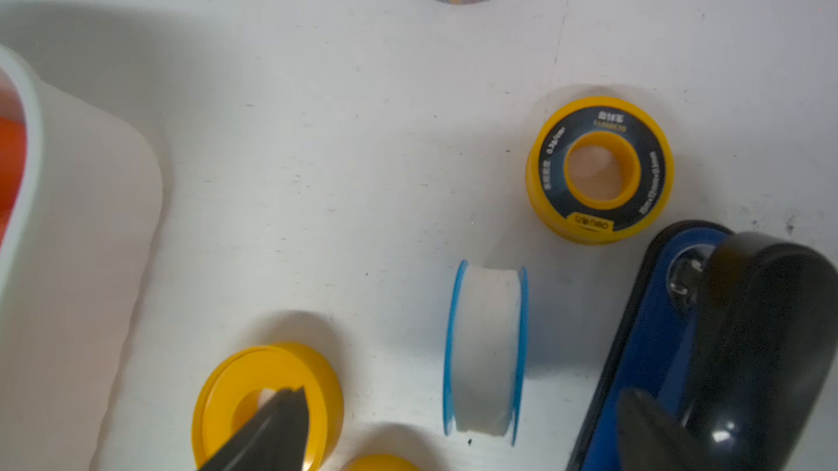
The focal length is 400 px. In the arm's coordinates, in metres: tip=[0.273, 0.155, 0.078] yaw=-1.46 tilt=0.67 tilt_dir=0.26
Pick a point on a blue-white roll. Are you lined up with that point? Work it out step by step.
Blue-white roll: at (486, 350)
Where the gripper would land, going straight down: (463, 387)
Gap right in the image ≈ 0.007 m
Gap up in the image ≈ 0.010 m
Image right, in the arm's axes = (cos(yaw), sin(yaw)) = (cos(-1.46), sin(-1.46)) = (0.111, -0.994)
Image up, in the arm's axes = (-sin(yaw), cos(yaw)) = (0.994, 0.111)
Move = gap right × image right + gap up × image up = 0.007 × (0.111, -0.994) + 0.010 × (0.994, 0.111) = (0.011, -0.006) m
New position = tip + move = (0.273, 0.155) + (0.011, -0.006) = (0.284, 0.149) m
Length of the move = √(0.011² + (-0.006)²) = 0.013 m
Lined up (within 0.02 m)? 0.013 < 0.02, so yes
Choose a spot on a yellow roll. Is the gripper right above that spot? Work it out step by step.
Yellow roll: at (228, 403)
Where the gripper would land, going straight down: (463, 387)
Gap right in the image ≈ -0.098 m
Gap up in the image ≈ -0.017 m
Image right, in the arm's axes = (cos(yaw), sin(yaw)) = (cos(-1.46), sin(-1.46)) = (0.111, -0.994)
Image up, in the arm's axes = (-sin(yaw), cos(yaw)) = (0.994, 0.111)
Move = gap right × image right + gap up × image up = -0.098 × (0.111, -0.994) + (-0.017) × (0.994, 0.111) = (-0.028, 0.096) m
New position = tip + move = (0.273, 0.155) + (-0.028, 0.096) = (0.245, 0.251) m
Length of the move = √((-0.028)² + 0.096²) = 0.100 m
Lined up (within 0.02 m)? 0.100 ≥ 0.02, so no
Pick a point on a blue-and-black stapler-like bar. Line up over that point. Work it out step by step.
Blue-and-black stapler-like bar: at (605, 447)
Where the gripper would land, going straight down: (463, 387)
Gap right in the image ≈ 0.049 m
Gap up in the image ≈ -0.028 m
Image right, in the arm's axes = (cos(yaw), sin(yaw)) = (cos(-1.46), sin(-1.46)) = (0.111, -0.994)
Image up, in the arm's axes = (-sin(yaw), cos(yaw)) = (0.994, 0.111)
Move = gap right × image right + gap up × image up = 0.049 × (0.111, -0.994) + (-0.028) × (0.994, 0.111) = (-0.022, -0.052) m
New position = tip + move = (0.273, 0.155) + (-0.022, -0.052) = (0.251, 0.103) m
Length of the move = √((-0.022)² + (-0.052)²) = 0.056 m
Already lined up (within 0.02 m)? 0.056 ≥ 0.02, so no
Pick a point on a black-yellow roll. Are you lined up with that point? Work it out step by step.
Black-yellow roll: at (599, 169)
Where the gripper would land, going straight down: (463, 387)
Gap right in the image ≈ 0.054 m
Gap up in the image ≈ 0.071 m
Image right, in the arm's axes = (cos(yaw), sin(yaw)) = (cos(-1.46), sin(-1.46)) = (0.111, -0.994)
Image up, in the arm's axes = (-sin(yaw), cos(yaw)) = (0.994, 0.111)
Move = gap right × image right + gap up × image up = 0.054 × (0.111, -0.994) + 0.071 × (0.994, 0.111) = (0.077, -0.046) m
New position = tip + move = (0.273, 0.155) + (0.077, -0.046) = (0.350, 0.109) m
Length of the move = √(0.077² + (-0.046)²) = 0.090 m
Lined up (within 0.02 m)? 0.090 ≥ 0.02, so no
